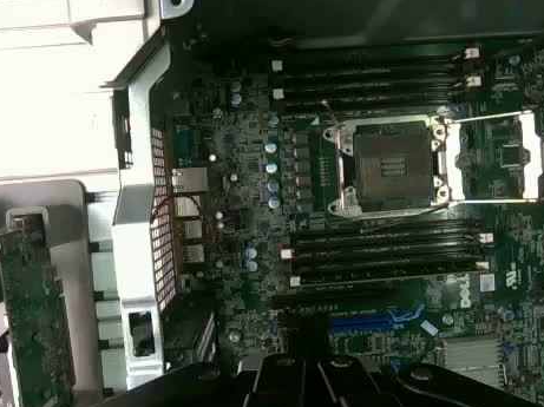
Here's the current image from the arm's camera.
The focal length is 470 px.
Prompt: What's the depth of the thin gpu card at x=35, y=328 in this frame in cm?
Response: 31.2cm.

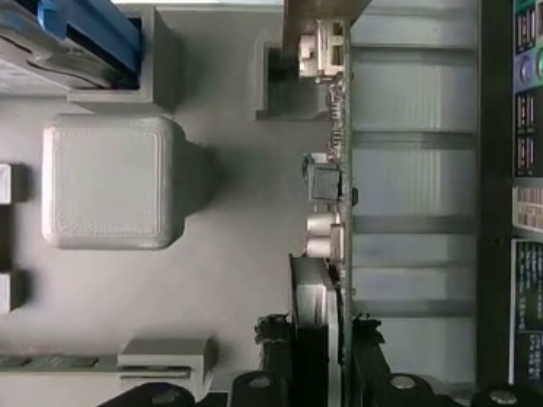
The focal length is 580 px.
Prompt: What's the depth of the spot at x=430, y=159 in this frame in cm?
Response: 26.6cm.

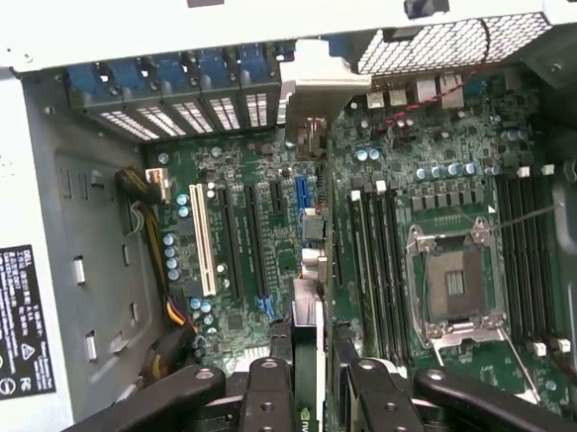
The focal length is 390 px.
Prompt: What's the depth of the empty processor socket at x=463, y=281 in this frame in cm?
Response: 31.8cm.

